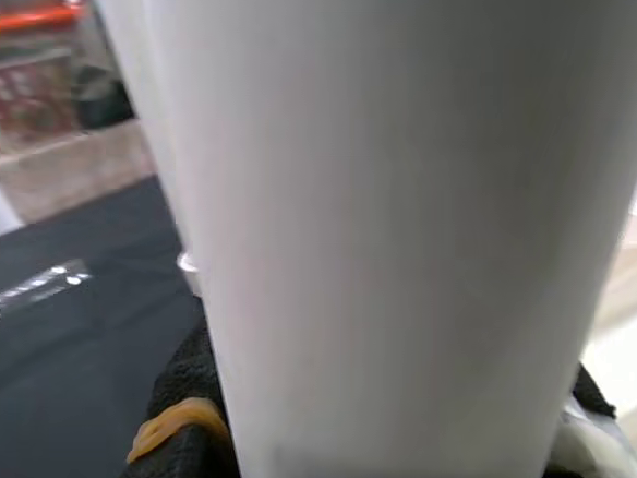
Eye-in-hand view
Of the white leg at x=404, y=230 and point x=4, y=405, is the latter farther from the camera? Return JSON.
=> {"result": true}
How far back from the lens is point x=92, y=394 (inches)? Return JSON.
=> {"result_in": 11.4}
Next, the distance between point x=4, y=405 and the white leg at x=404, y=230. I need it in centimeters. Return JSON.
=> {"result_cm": 35.3}
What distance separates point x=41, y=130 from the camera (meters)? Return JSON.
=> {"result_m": 0.962}
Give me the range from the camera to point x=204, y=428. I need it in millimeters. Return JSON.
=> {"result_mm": 62}
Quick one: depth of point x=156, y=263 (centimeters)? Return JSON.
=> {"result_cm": 41.2}
